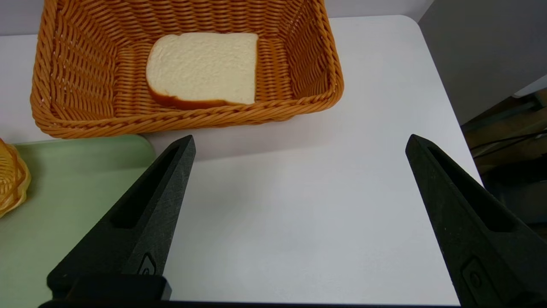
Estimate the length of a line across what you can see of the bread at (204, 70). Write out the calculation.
Real size ~ 12.9 cm
Opposite edges: (146, 70), (255, 71)
Size in pixels = sqrt((255 - 146)**2 + (71 - 70)**2) = 109 px
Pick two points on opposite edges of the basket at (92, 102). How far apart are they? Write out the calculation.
Real size ~ 29.5 cm
Opposite edges: (33, 69), (340, 69)
Size in pixels = 340 - 33 = 307 px
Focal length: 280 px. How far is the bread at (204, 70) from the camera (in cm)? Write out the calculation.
Distance from the camera = focal length * real size / size in pixels = 280 * 12.9 / 109 = 33.1 cm
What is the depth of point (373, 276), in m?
0.306
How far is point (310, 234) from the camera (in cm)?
31.5
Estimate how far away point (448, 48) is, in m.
0.587
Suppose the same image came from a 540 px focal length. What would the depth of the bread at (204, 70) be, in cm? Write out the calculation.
Distance from the camera = focal length * real size / size in pixels = 540 * 12.9 / 109 = 63.9 cm
